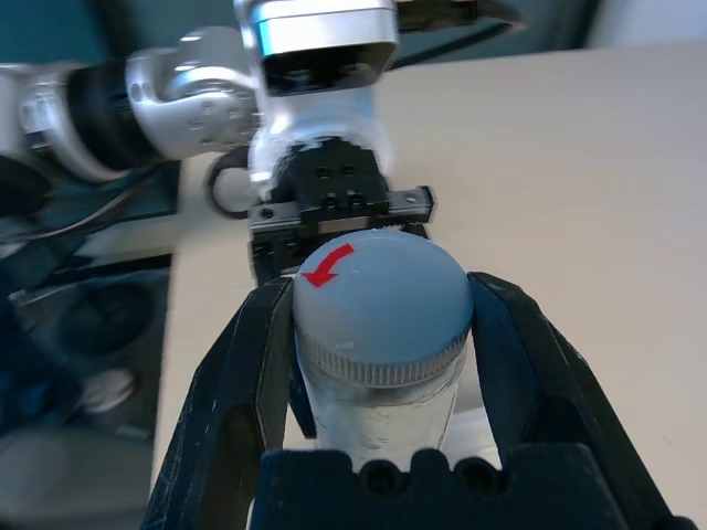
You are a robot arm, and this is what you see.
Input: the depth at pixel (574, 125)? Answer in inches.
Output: 21.1 in
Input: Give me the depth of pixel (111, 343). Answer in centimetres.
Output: 107.5 cm
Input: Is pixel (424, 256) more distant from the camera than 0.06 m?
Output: Yes
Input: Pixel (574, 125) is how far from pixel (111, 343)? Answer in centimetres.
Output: 109.1 cm
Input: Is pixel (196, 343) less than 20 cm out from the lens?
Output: No
